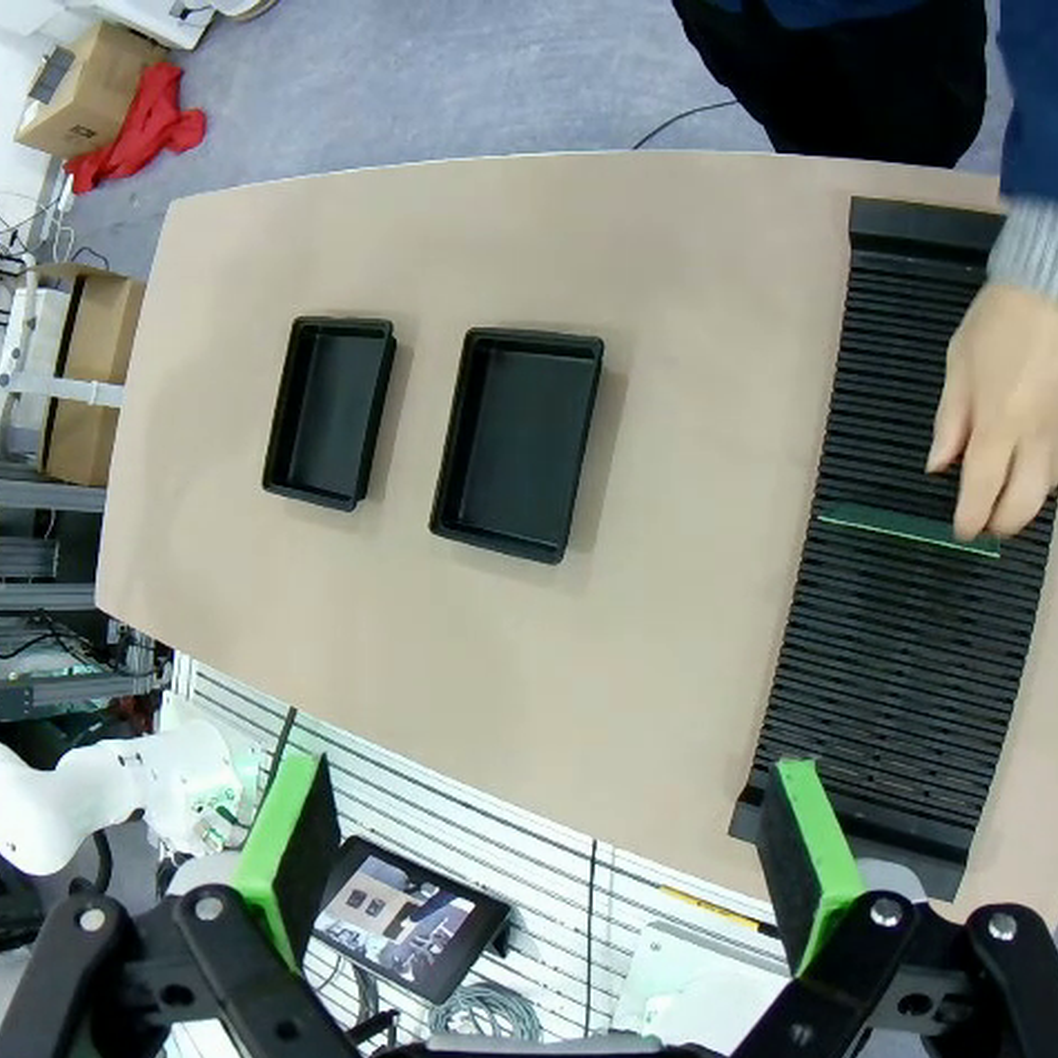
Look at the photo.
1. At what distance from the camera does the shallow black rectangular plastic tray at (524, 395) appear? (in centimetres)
Its depth is about 69.5 centimetres.
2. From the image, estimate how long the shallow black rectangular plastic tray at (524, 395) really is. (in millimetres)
It comes to about 191 millimetres.
